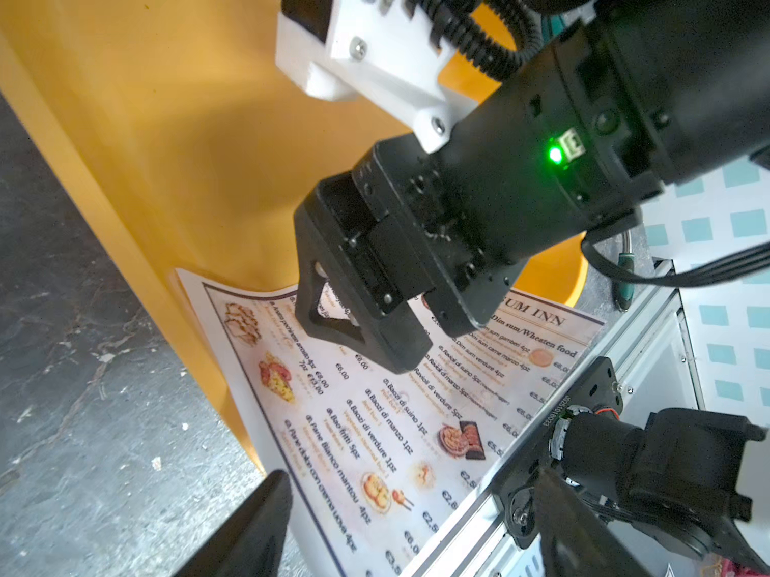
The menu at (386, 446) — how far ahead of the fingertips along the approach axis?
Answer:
~42 millimeters.
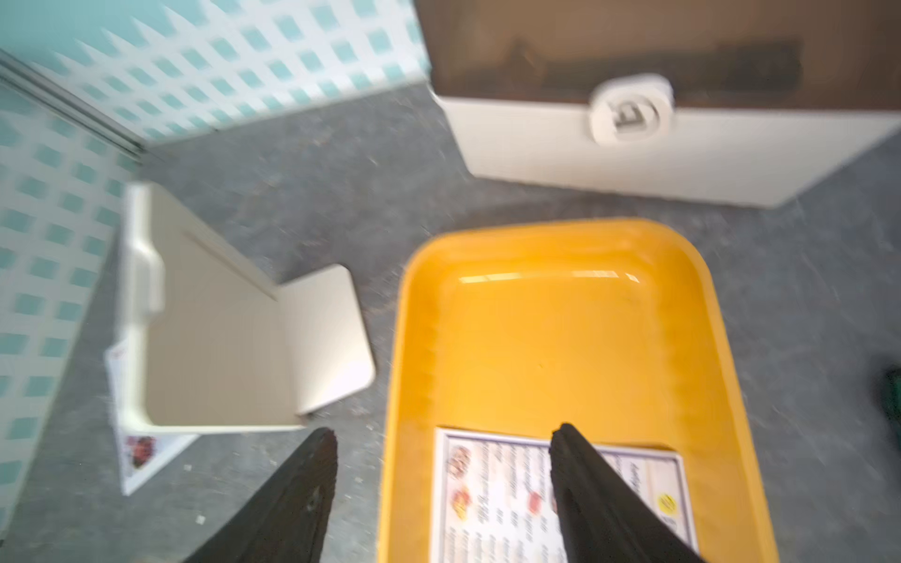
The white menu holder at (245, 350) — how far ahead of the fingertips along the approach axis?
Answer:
~170 millimeters.
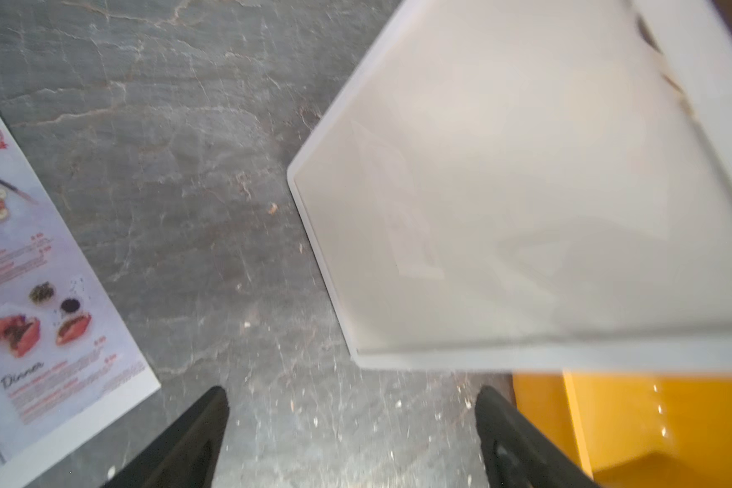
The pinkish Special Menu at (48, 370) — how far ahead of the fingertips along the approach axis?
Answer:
~58 millimeters.
